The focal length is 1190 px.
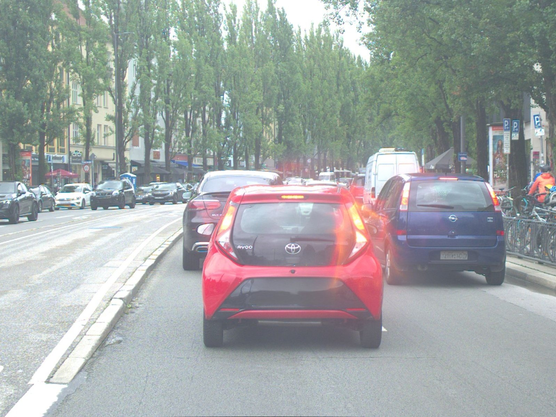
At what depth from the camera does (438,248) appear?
16196 mm

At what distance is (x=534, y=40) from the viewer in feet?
115

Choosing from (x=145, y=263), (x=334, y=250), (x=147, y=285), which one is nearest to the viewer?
(x=334, y=250)

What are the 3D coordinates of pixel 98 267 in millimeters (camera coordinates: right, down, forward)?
(-2856, 926, 18931)

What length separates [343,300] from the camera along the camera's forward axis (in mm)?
10311

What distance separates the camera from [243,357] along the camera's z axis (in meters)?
10.3

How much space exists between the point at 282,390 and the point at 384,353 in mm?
2049

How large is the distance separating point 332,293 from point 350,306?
0.19m

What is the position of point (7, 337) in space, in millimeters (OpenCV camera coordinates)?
(-2524, 1200, 11068)

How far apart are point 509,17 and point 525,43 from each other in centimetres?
360

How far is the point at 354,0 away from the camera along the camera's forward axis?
39.0m

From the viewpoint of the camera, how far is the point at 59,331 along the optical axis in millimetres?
11603

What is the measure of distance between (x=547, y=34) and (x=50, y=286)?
2245cm

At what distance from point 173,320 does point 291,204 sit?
3030mm

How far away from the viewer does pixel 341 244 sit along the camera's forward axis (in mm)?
10393

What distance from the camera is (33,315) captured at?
12.9m

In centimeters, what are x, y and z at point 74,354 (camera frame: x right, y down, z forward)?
(-172, 123, 1009)

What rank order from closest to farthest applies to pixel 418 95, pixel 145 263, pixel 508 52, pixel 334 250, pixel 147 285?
1. pixel 334 250
2. pixel 147 285
3. pixel 145 263
4. pixel 508 52
5. pixel 418 95

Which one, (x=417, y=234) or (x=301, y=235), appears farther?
(x=417, y=234)

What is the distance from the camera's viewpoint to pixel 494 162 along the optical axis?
53.1m

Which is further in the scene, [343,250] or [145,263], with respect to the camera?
[145,263]

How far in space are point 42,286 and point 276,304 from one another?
20.2 ft

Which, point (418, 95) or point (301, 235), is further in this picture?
point (418, 95)
